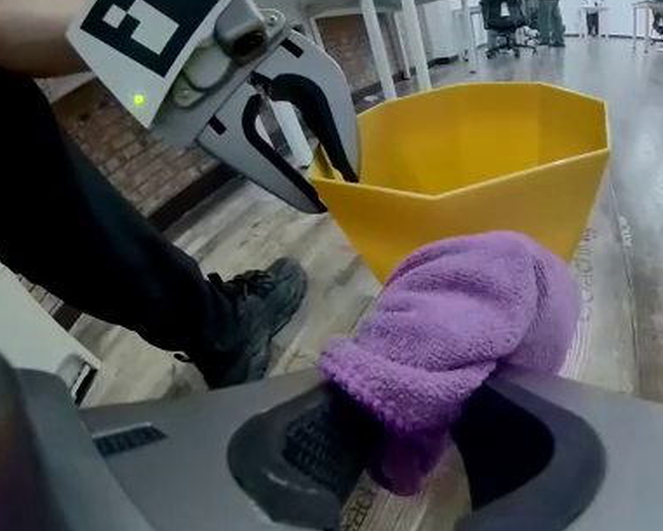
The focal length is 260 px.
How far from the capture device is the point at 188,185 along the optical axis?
125.8 cm

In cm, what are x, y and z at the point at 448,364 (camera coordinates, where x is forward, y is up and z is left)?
(6.9, -2.9, -3.2)

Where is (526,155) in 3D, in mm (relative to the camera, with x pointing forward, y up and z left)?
(213, 117, -204)

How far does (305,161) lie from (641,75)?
2.23m

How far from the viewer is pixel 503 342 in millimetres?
69

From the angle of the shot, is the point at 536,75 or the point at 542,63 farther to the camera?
the point at 542,63

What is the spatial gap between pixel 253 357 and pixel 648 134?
1.22m

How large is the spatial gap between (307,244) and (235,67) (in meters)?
0.52

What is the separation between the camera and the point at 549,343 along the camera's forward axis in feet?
0.24

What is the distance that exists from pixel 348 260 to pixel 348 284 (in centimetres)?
6.6

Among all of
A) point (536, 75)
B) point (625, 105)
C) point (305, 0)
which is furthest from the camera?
point (536, 75)

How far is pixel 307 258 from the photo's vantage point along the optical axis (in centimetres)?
61.0

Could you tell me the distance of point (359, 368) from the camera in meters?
0.08

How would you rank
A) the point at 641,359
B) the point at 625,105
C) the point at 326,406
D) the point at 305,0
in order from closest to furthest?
the point at 326,406 < the point at 641,359 < the point at 625,105 < the point at 305,0

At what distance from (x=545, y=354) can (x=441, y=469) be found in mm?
255

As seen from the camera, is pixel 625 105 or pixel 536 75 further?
pixel 536 75

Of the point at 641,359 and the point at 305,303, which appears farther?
the point at 305,303

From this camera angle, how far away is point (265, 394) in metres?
0.08

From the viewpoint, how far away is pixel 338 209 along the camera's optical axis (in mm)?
173

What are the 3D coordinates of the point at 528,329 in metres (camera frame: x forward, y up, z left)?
(0.073, -0.025, -0.065)

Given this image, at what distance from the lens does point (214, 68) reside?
0.13m

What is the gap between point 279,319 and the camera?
1.611 ft

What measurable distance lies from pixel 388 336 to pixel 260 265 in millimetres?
619
